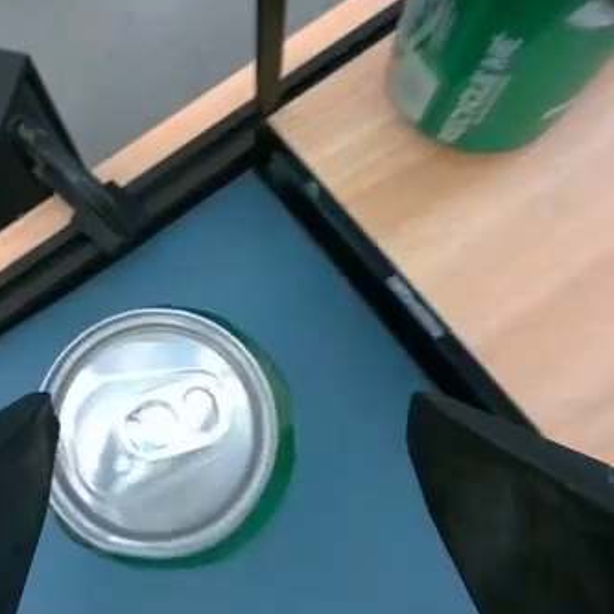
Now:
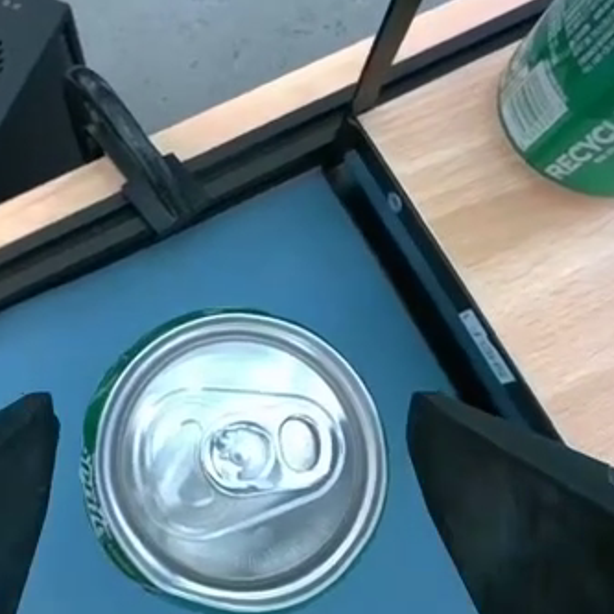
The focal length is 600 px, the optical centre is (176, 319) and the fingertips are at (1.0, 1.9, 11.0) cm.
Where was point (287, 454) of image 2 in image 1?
[191, 419]
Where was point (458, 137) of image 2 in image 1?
[360, 122]
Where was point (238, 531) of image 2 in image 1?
[157, 489]
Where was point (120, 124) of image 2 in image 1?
[60, 163]
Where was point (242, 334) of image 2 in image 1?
[144, 327]
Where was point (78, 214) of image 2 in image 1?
[36, 250]
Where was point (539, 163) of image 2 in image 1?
[431, 132]
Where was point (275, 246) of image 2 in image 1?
[224, 246]
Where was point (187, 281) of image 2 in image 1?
[145, 291]
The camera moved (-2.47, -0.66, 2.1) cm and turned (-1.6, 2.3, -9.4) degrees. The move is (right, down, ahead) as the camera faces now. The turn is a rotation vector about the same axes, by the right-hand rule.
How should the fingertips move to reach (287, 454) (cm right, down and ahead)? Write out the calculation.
Same point in image 1: (191, 419)
Lens distortion: small
With the camera's turn undone = (191, 419) rotated by (1.6, -2.3, 9.4) degrees = (152, 401)
Parallax in x = 152 - 287 = -135 px
Pixels from centre = 152 - 176 = -24 px
Depth = (focal length * move right - pixels from centre * move ahead) / parallax = (600 * (-2.47) - (-24) * 2.1) / (-135) = (-1482 - (-50.4)) / (-135) = -1431.6 / (-135) = 10.6 cm
Right of the camera = (x - centre x) * depth / focal length = (287 - 176) * 10.6 / 600 = 2.0 cm
Down from the camera = (y - centre y) * depth / focal length = (454 - 319) * 10.6 / 600 = 2.4 cm
From the fingertips = (right, down, depth) - fingertips = (2.0, 2.4, 10.6) - (1.0, 1.9, 11.0) = (1.0, 0.5, -0.4) cm
Is that point where the fingertips would close? yes
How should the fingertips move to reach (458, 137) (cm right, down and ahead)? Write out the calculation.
Same point in image 1: (360, 122)
Lens distortion: small
With the camera's turn undone = (360, 122) rotated by (1.6, -2.3, 9.4) degrees = (366, 137)
Parallax in x = 366 - 458 = -92 px
Pixels from centre = 366 - 176 = 190 px
Depth = (focal length * move right - pixels from centre * move ahead) / parallax = (600 * (-2.47) - 190 * 2.1) / (-92) = (-1482 - 399) / (-92) = -1881 / (-92) = 20.4 cm
Right of the camera = (x - centre x) * depth / focal length = (458 - 176) * 20.4 / 600 = 9.6 cm
Down from the camera = (y - centre y) * depth / focal length = (137 - 319) * 20.4 / 600 = -6.2 cm
From the fingertips = (right, down, depth) - fingertips = (9.6, -6.2, 20.4) - (1.0, 1.9, 11.0) = (8.6, -8.1, 9.4) cm
Is that point where the fingertips would close? no
